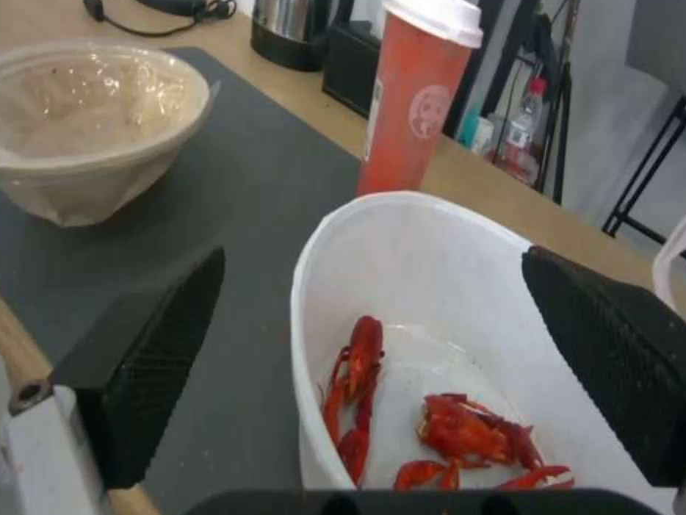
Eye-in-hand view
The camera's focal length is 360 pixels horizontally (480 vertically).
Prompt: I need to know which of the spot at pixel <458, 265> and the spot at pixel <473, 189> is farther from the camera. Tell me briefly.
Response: Looks like the spot at pixel <473, 189>.

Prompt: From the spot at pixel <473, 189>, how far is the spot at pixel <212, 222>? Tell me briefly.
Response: Approximately 41.7 cm.

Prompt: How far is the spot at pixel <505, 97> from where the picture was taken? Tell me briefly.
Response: Looks like 131.8 cm.

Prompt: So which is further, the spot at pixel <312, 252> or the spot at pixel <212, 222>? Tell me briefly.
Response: The spot at pixel <212, 222> lies farther out.

